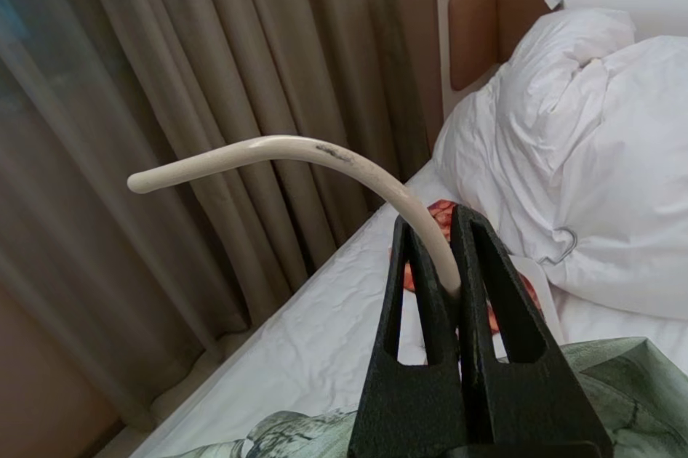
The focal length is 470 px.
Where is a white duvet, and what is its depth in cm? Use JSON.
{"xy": [676, 145], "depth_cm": 82.9}
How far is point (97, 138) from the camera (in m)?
1.365
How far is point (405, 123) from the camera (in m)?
2.102
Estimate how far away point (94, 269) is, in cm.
144.2
